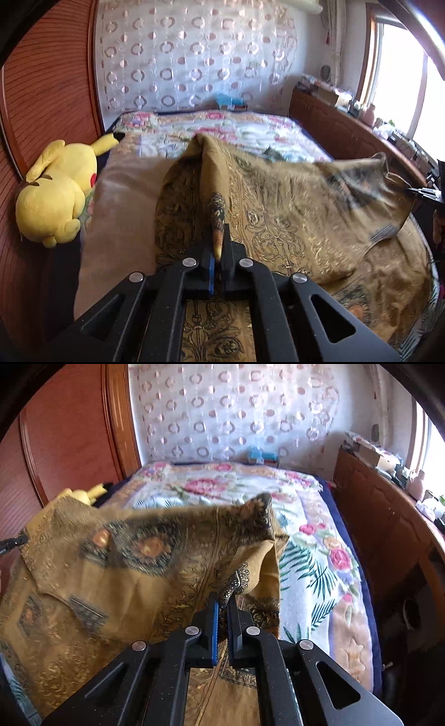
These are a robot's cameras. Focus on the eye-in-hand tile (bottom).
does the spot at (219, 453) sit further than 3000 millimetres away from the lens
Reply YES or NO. NO
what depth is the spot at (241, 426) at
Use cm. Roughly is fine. 144 centimetres
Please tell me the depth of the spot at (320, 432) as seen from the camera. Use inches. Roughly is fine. 48 inches
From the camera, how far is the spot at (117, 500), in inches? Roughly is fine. 34 inches
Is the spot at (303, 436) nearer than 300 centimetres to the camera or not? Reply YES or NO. YES
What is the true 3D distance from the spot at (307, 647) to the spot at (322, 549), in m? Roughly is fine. 0.66 metres
